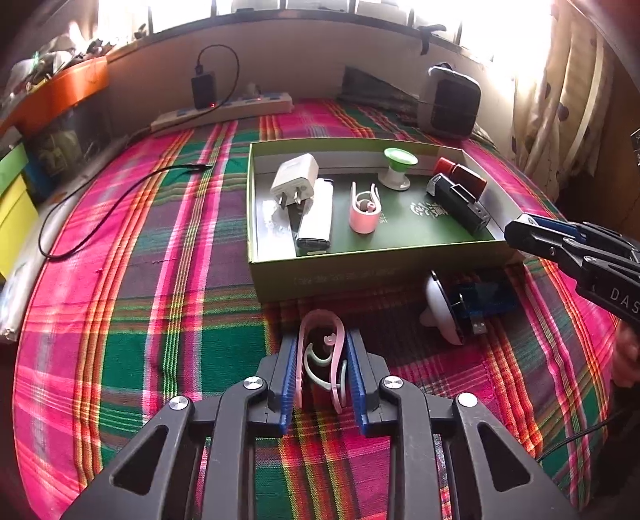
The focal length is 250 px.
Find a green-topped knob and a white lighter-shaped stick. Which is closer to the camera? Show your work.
Green-topped knob: at (398, 168), depth ≈ 20.7 cm
White lighter-shaped stick: at (316, 216), depth ≈ 17.4 cm
Depths: 17.4 < 20.7
Answer: white lighter-shaped stick
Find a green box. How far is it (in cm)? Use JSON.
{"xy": [340, 272], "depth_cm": 13.0}
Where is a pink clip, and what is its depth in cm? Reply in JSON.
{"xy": [320, 351], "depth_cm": 11.9}
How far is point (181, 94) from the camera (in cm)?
35.5
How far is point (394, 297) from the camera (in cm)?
15.1
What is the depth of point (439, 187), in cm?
20.6
